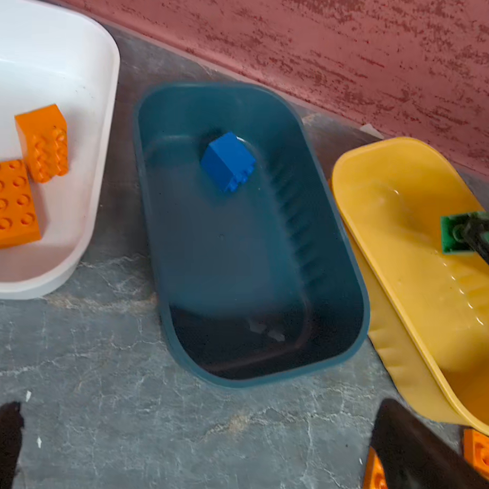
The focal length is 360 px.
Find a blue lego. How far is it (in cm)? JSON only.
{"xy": [227, 161], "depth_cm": 34.0}
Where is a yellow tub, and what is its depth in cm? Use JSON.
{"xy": [479, 364], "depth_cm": 35.3}
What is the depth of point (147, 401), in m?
0.269
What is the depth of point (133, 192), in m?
0.338
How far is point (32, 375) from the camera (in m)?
0.256
